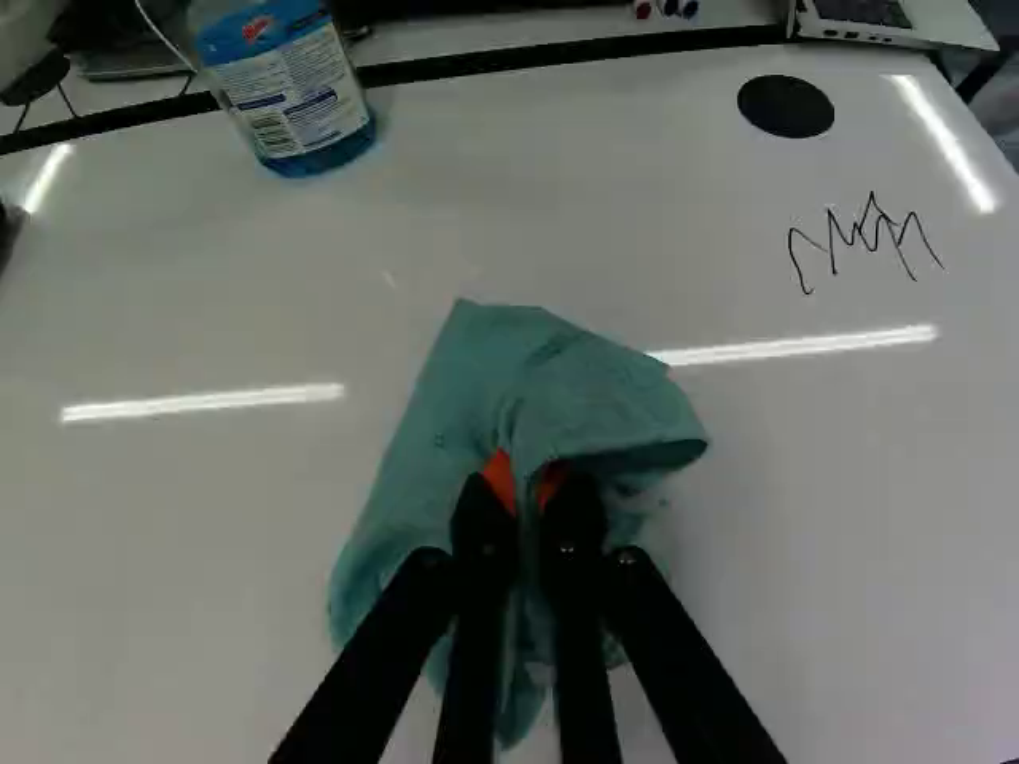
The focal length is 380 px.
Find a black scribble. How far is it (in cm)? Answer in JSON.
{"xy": [897, 229], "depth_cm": 30.5}
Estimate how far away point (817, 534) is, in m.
0.227
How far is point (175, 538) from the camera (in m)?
0.239
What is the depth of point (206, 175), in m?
0.351
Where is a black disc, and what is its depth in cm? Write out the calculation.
Position in the image: (780, 104)
Edges: (737, 97), (833, 116)
Apparent size = √((833 − 737)² + (116 − 97)²) = 98 px
True size ≈ 9.0 cm
Depth = focal length × true size / apparent size = 380 × 9.0 / 98 = 34.9 cm
